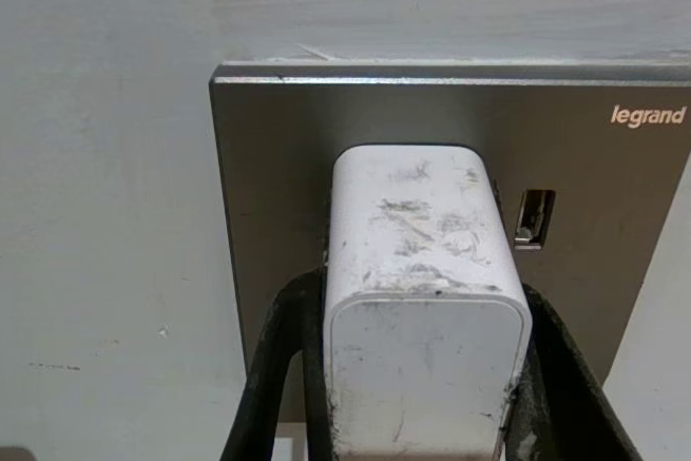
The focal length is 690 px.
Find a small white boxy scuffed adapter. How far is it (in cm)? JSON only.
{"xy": [427, 321], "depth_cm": 10.1}
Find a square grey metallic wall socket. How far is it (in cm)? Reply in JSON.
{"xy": [582, 131], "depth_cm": 12.4}
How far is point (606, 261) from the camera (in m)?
0.14
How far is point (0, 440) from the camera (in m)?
0.20
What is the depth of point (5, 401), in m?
0.19
